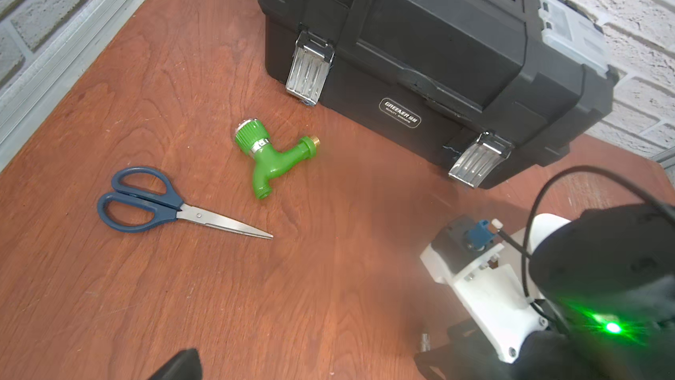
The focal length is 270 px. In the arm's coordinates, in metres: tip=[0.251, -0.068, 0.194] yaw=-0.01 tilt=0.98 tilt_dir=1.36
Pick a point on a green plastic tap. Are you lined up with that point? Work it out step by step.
Green plastic tap: pixel (276, 162)
Going straight down, the gripper lands at: (271, 356)
Offset right in the picture ≈ -0.014 m
Offset up in the picture ≈ 0.187 m
Picture right, in the arm's axes = (cos(yaw), sin(yaw)) = (cos(-0.01), sin(-0.01)) = (1.000, -0.010)
Picture up, in the arm's axes = (-sin(yaw), cos(yaw)) = (0.010, 1.000)
Move = offset right × picture right + offset up × picture up = -0.014 × (1.000, -0.010) + 0.187 × (0.010, 1.000) = (-0.012, 0.187) m
Goal = tip + move = (0.251, -0.068) + (-0.012, 0.187) = (0.239, 0.119) m
Distance to move = √((-0.012)² + 0.187²) = 0.187 m
Lined up (within 0.02 m)? 0.187 ≥ 0.02, so no
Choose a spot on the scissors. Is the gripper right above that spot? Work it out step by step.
Scissors: pixel (167, 205)
Going straight down, the gripper lands at: (271, 356)
Offset right in the picture ≈ -0.118 m
Offset up in the picture ≈ 0.129 m
Picture right, in the arm's axes = (cos(yaw), sin(yaw)) = (cos(-0.01), sin(-0.01)) = (1.000, -0.010)
Picture up, in the arm's axes = (-sin(yaw), cos(yaw)) = (0.010, 1.000)
Move = offset right × picture right + offset up × picture up = -0.118 × (1.000, -0.010) + 0.129 × (0.010, 1.000) = (-0.117, 0.130) m
Goal = tip + move = (0.251, -0.068) + (-0.117, 0.130) = (0.134, 0.062) m
Distance to move = √((-0.117)² + 0.130²) = 0.175 m
Lined up (within 0.02 m)? 0.175 ≥ 0.02, so no
